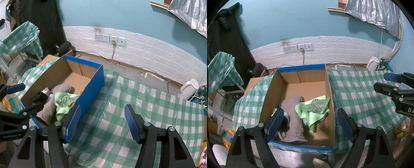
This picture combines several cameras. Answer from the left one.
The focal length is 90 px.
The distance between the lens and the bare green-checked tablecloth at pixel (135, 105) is 0.342 m.
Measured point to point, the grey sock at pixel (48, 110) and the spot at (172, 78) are 1.094 m apart.
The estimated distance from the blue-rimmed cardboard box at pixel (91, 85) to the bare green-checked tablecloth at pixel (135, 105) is 0.193 m.
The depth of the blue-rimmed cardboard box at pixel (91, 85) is 0.298 m.
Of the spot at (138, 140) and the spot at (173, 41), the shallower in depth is the spot at (138, 140).
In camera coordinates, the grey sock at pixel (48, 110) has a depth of 0.271 m.
